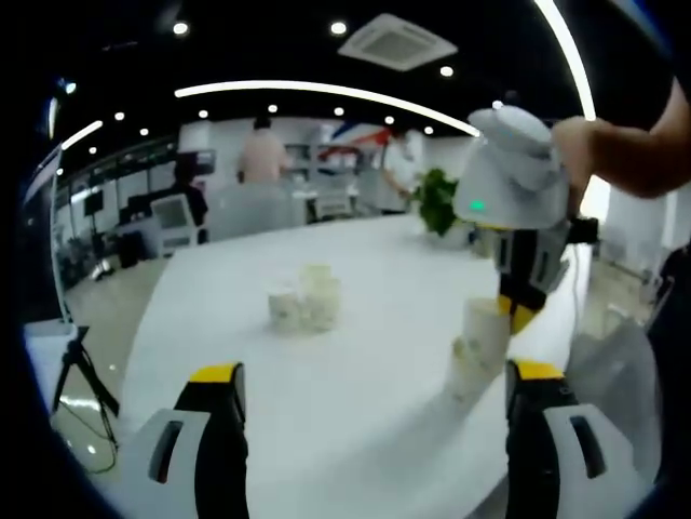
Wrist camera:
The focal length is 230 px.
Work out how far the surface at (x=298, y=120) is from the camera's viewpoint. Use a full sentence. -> In camera coordinates, the surface at (x=298, y=120) has a depth of 4.422m.
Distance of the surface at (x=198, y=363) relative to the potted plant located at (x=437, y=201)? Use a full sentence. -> From the potted plant located at (x=437, y=201) to the surface at (x=198, y=363) it is 0.827m.
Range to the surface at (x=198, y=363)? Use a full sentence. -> The z-distance from the camera to the surface at (x=198, y=363) is 0.288m.
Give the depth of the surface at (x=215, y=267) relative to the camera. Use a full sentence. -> The z-distance from the camera to the surface at (x=215, y=267) is 0.665m.
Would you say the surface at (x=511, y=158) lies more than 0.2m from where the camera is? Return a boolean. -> False
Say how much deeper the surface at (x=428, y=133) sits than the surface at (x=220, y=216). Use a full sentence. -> Behind the surface at (x=220, y=216), at a greater camera distance, sits the surface at (x=428, y=133), by 5.187m.
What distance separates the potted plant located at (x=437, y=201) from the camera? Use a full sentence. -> In camera coordinates, the potted plant located at (x=437, y=201) has a depth of 0.775m.
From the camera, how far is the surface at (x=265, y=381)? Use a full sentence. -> The distance between the lens and the surface at (x=265, y=381) is 0.288m.
